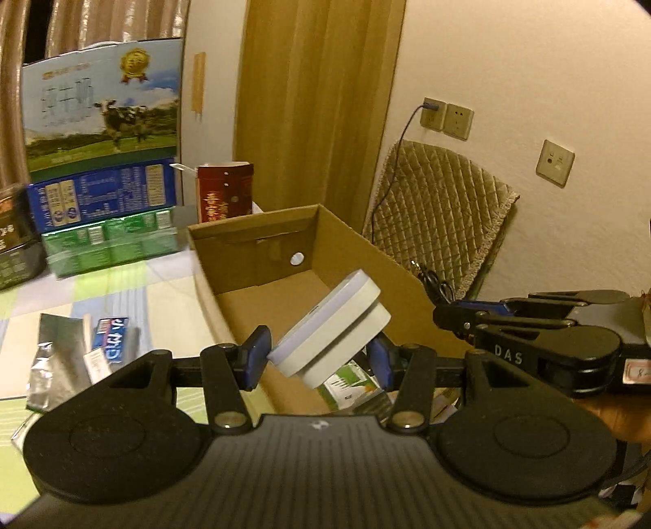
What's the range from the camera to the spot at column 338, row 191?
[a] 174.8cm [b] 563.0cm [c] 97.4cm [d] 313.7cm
[c] 97.4cm

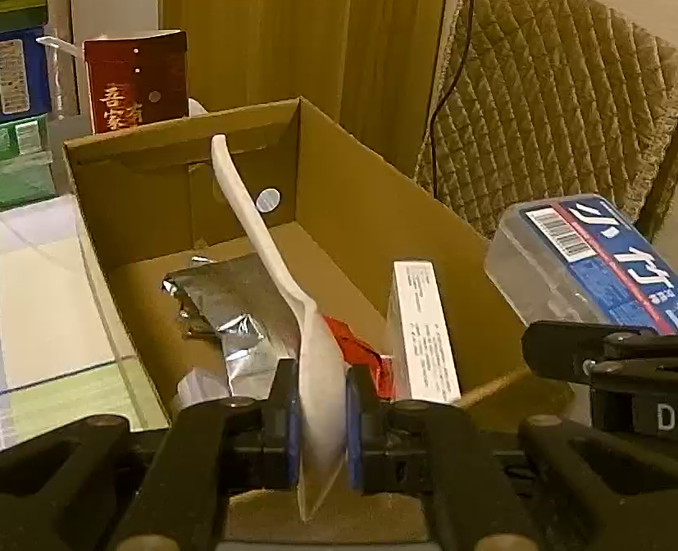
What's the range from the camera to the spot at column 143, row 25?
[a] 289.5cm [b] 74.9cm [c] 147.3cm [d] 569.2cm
[b] 74.9cm

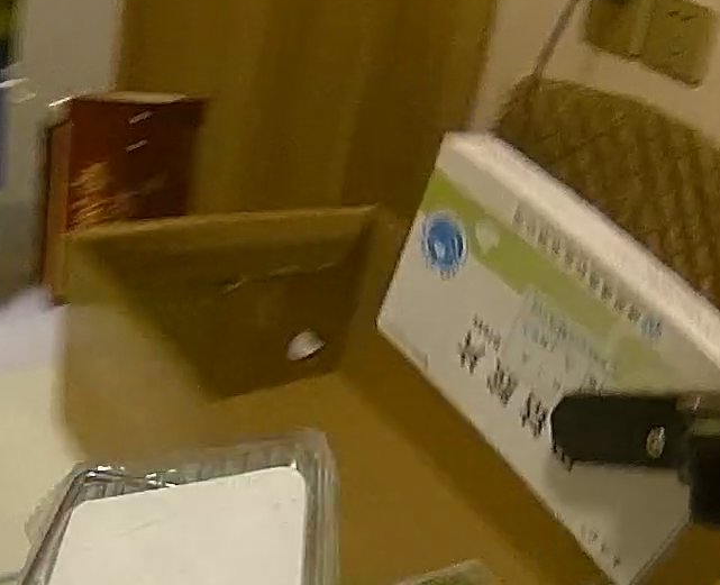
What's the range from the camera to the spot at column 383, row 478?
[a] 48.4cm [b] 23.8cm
[a] 48.4cm

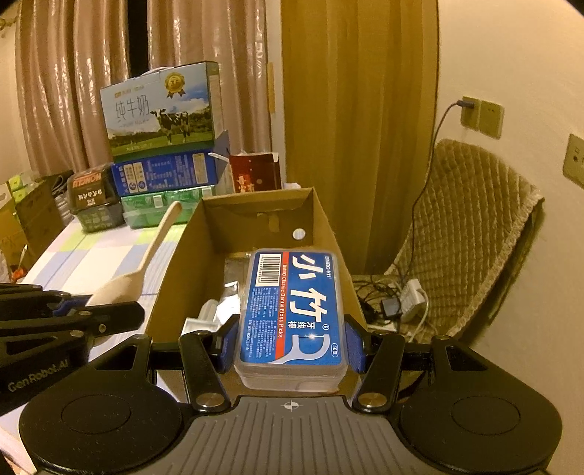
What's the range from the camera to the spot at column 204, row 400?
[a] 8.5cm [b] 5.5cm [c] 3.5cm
[b] 5.5cm

